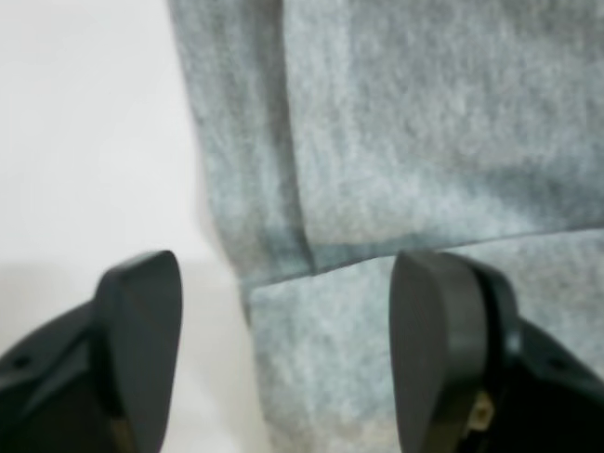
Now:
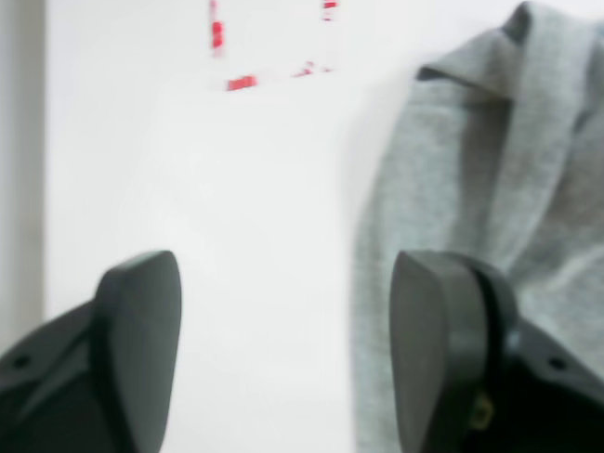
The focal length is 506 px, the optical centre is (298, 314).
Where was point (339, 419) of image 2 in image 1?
[169, 89]
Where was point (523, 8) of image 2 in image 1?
out of view
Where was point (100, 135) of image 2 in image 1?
out of view
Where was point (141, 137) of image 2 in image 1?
out of view
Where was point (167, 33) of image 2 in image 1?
out of view
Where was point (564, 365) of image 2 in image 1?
on the gripper
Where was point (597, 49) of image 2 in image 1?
out of view
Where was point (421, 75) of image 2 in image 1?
out of view
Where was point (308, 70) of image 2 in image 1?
out of view
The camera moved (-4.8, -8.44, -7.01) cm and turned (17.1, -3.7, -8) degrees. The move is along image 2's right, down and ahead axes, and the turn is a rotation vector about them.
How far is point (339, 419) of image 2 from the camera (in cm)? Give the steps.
Same point in image 1: (169, 89)
Lens distortion: small
With the camera's turn undone = (169, 89) rotated by (-17.1, 3.7, 8) degrees = (232, 243)
Disparity in y = 243 - 419 = -176 px
Pixels from centre = 243 - 314 = -71 px
Depth = (focal length · move down - pixels from centre · move ahead) / disparity = (506 · (-8.44) - (-71) · (-7.01)) / (-176) = (-4270.64 - 497.71) / (-176) = -4768.35 / (-176) = 27.1 cm
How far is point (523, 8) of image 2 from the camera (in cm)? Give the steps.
Same point in image 1: out of view, so can't triangulate
Depth by eye ≈ 23.6 cm
